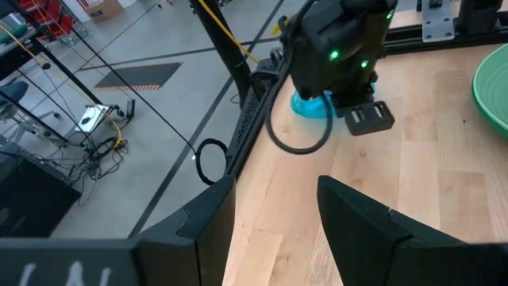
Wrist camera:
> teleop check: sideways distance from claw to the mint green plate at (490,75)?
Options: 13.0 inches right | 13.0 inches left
13.0 inches right
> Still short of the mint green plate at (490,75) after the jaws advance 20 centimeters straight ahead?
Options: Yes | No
Yes
